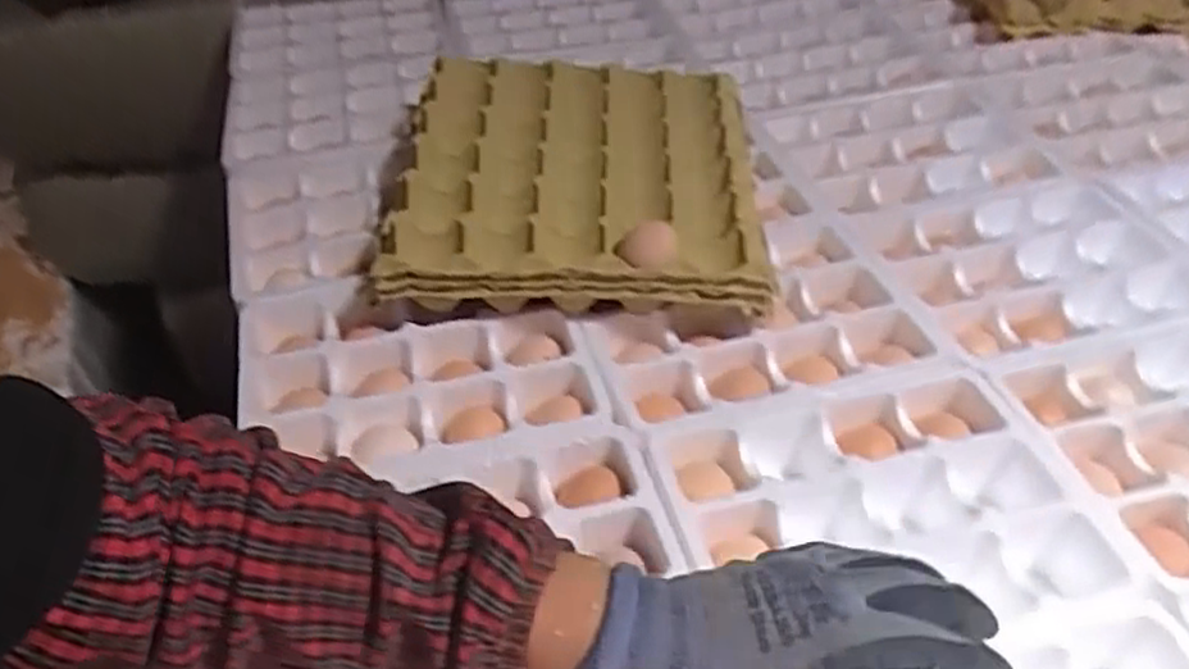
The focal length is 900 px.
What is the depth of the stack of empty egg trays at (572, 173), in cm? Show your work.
Edges: (369, 268), (777, 278)
Real size: about 34.3 cm
Apparent size = sqrt((777 - 369)^2 + (278 - 268)^2) = 408 px
Distance = focal length * real size / apparent size = 900 * 34.3 / 408 = 75.7 cm
